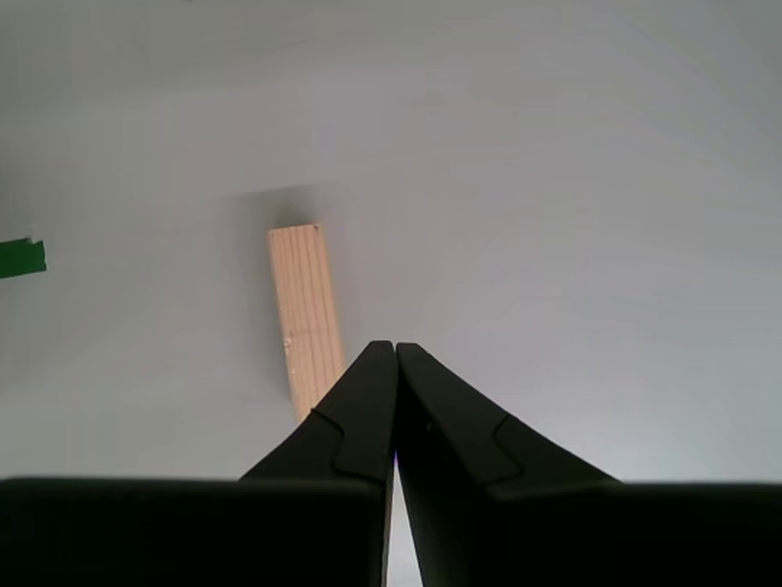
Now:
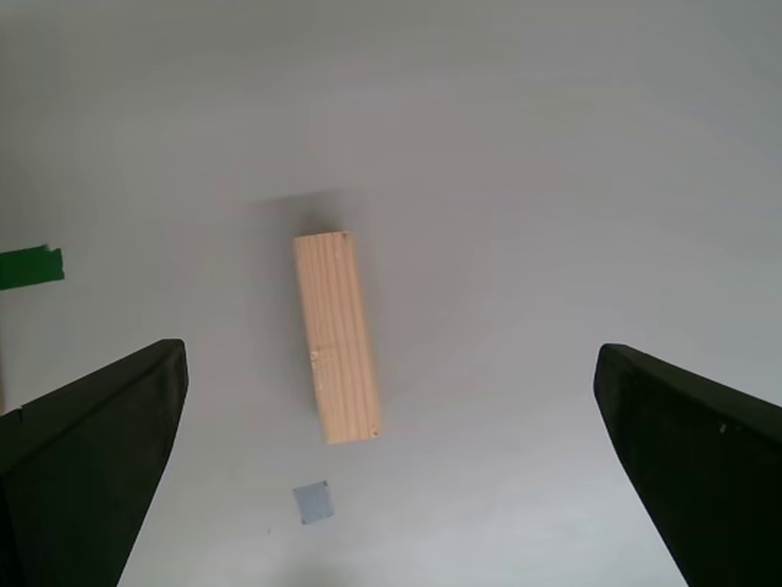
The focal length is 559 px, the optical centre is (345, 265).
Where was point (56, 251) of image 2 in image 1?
[39, 243]
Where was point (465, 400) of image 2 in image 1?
hidden
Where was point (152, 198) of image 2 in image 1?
[132, 192]
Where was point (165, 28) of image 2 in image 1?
[144, 28]
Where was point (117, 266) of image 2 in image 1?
[98, 258]
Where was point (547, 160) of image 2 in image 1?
[509, 159]
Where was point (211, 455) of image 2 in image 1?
[189, 439]
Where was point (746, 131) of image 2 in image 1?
[694, 133]
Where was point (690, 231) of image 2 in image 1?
[642, 226]
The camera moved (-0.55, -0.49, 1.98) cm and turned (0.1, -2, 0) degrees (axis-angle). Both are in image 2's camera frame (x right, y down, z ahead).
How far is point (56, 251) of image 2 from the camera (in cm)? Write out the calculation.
Same point in image 1: (39, 243)
Lens distortion: small
Without the rotation = (39, 243) rotated by (-0.1, 2, 0) degrees = (64, 244)
Parallax in x = 64 − 56 = 8 px, too small to triangulate
Estimated depth ≈ 38.4 cm
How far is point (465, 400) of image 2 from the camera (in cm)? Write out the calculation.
Same point in image 1: hidden, so can't triangulate
Estimated depth ≈ 38.9 cm
